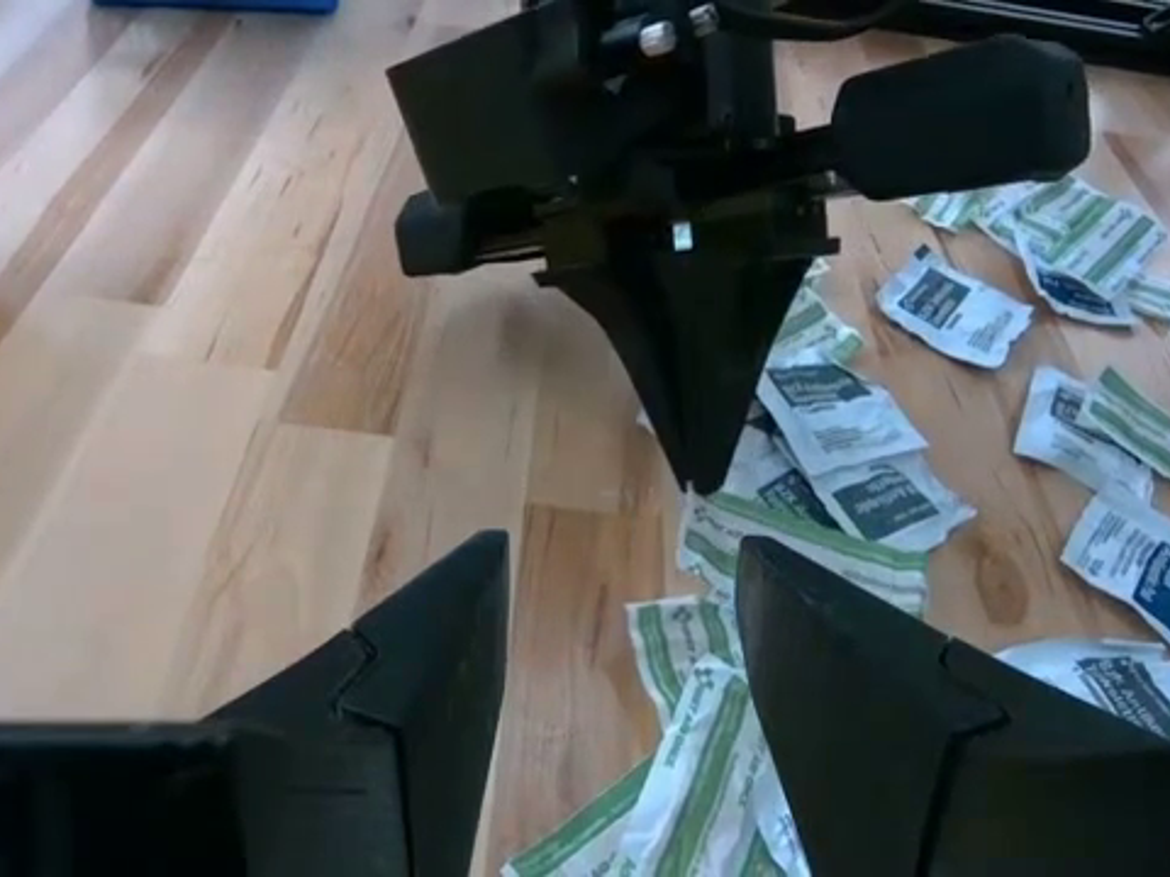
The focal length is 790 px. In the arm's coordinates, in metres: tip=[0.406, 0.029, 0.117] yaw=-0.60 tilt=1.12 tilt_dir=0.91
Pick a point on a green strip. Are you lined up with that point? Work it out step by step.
Green strip: pixel (576, 829)
Going straight down, the gripper lands at: (553, 840)
Error right in the image ≈ 0.006 m
Error up in the image ≈ 0.003 m
Image right, in the arm's axes = (cos(yaw), sin(yaw)) = (cos(-0.60), sin(-0.60)) = (0.825, -0.565)
Image up, in the arm's axes = (-sin(yaw), cos(yaw)) = (0.565, 0.825)
Move = error right × image right + error up × image up = 0.006 × (0.825, -0.565) + 0.003 × (0.565, 0.825) = (0.007, -0.001) m
Goal = tip + move = (0.406, 0.029) + (0.007, -0.001) = (0.413, 0.028) m
Length of the move = √(0.007² + (-0.001)²) = 0.007 m
Lined up (within 0.02 m)? 0.007 < 0.02, so yes
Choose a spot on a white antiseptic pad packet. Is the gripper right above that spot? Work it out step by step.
White antiseptic pad packet: pixel (1151, 561)
Going straight down, the gripper lands at: (553, 840)
Error right in the image ≈ 0.198 m
Error up in the image ≈ 0.091 m
Image right, in the arm's axes = (cos(yaw), sin(yaw)) = (cos(-0.60), sin(-0.60)) = (0.825, -0.565)
Image up, in the arm's axes = (-sin(yaw), cos(yaw)) = (0.565, 0.825)
Move = error right × image right + error up × image up = 0.198 × (0.825, -0.565) + 0.091 × (0.565, 0.825) = (0.215, -0.037) m
Goal = tip + move = (0.406, 0.029) + (0.215, -0.037) = (0.621, -0.008) m
Length of the move = √(0.215² + (-0.037)²) = 0.218 m
Lined up (within 0.02 m)? 0.218 ≥ 0.02, so no
